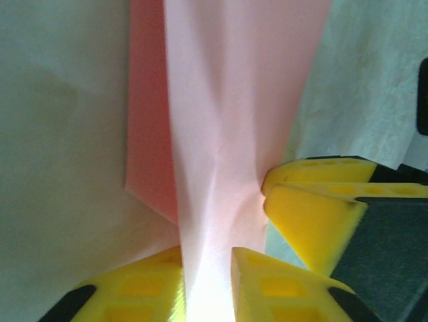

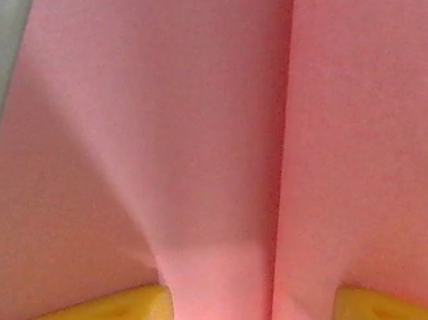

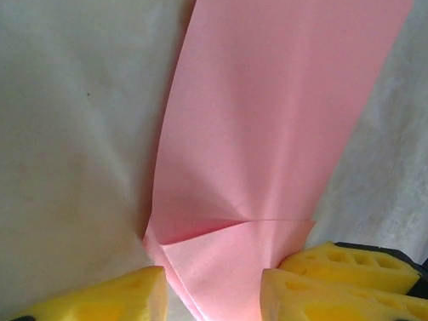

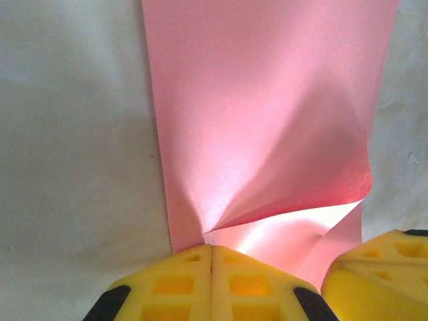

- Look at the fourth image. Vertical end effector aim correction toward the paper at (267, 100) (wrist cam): up
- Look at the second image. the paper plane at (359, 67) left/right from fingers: right by 18 mm
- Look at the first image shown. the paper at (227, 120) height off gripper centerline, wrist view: up by 41 mm
